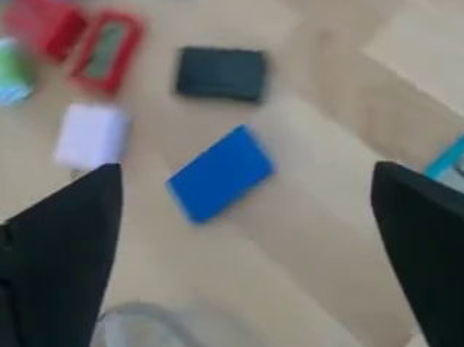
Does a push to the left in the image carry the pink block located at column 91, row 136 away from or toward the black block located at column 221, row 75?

away from

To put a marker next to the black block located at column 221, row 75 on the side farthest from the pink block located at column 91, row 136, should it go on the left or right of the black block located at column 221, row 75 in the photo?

right

